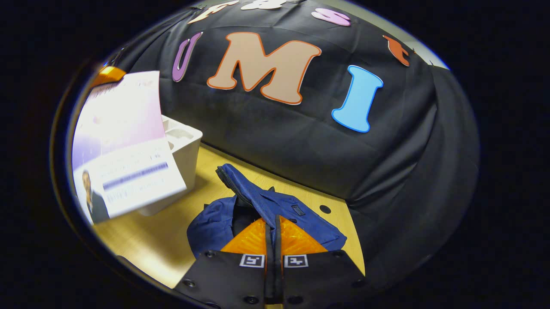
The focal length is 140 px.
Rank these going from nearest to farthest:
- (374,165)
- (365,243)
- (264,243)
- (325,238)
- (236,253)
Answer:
(236,253) → (264,243) → (325,238) → (374,165) → (365,243)

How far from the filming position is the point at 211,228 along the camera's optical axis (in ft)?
0.759

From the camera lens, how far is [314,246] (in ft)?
0.253

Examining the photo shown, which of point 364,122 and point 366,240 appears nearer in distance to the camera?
point 364,122

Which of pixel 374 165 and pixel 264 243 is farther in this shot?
pixel 374 165

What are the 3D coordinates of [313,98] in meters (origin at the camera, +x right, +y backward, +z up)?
(0.132, -0.426, 0.238)

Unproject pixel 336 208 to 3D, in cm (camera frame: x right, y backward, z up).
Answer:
(28.0, -54.5, -25.9)

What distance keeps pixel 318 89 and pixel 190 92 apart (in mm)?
532

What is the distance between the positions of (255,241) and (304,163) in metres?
0.492

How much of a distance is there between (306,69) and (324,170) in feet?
1.497

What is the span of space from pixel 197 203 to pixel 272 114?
0.427 metres

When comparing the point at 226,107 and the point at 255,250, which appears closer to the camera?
the point at 255,250

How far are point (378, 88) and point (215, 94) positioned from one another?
2.133ft

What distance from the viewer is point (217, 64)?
1.283 feet

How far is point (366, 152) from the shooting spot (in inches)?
17.96

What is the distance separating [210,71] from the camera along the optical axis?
0.411m

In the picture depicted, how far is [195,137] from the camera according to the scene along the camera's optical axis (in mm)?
314

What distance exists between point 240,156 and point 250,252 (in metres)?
0.571

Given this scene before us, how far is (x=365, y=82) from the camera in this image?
0.330m

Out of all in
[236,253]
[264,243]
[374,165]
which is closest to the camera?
[236,253]

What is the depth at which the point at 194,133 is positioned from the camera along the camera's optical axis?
1.080ft

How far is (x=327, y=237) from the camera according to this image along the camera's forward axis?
29.8cm

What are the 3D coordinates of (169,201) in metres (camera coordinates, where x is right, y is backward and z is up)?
(-0.287, -0.268, -0.130)
